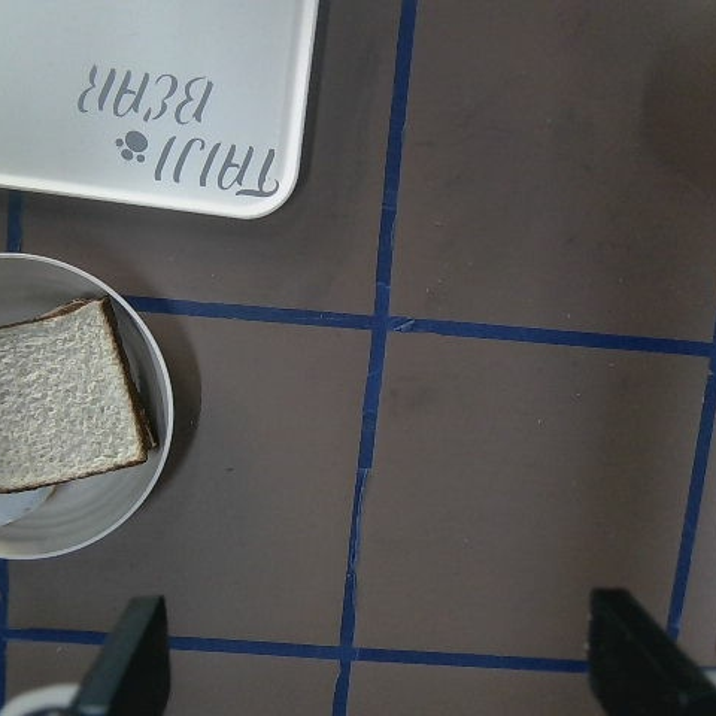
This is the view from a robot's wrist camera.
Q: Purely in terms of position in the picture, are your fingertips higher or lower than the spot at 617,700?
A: higher
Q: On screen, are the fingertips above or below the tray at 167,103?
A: below
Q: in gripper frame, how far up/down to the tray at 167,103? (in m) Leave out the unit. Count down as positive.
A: -0.188
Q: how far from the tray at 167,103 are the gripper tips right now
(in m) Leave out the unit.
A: 0.378
